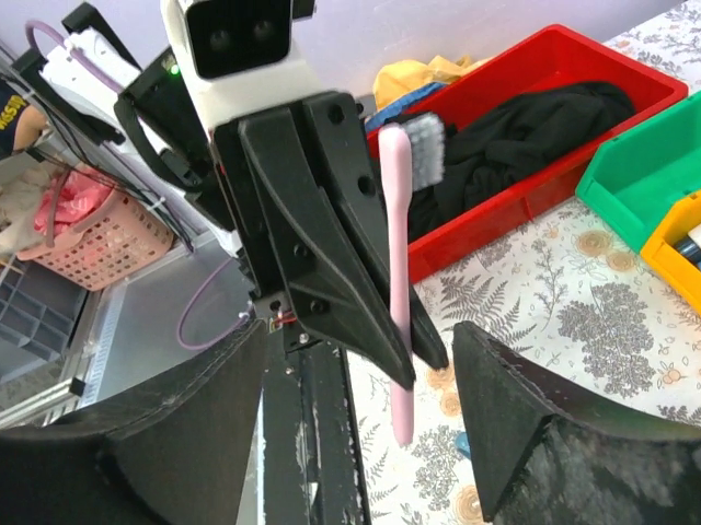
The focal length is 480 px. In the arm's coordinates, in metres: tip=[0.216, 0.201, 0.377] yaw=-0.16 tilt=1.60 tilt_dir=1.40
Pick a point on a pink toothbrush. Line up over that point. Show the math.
Pink toothbrush: pixel (411, 142)
Where the gripper would land: (405, 378)
Offset right in the picture: about 0.034 m
Offset up in the picture: about 0.031 m
Picture right, in the arm's axes = (cos(yaw), sin(yaw)) = (cos(-0.16), sin(-0.16)) = (0.987, -0.159)
Picture up, in the arm's axes = (-sin(yaw), cos(yaw)) = (0.159, 0.987)
Move = offset right * picture right + offset up * picture up = 0.034 * (0.987, -0.159) + 0.031 * (0.159, 0.987) = (0.038, 0.025) m
Goal = tip + move = (0.216, 0.201) + (0.038, 0.025) = (0.254, 0.226) m
Length of the move = sqrt(0.038^2 + 0.025^2) = 0.045 m
Lined up before the move (within 0.02 m)? 0.045 >= 0.02, so no
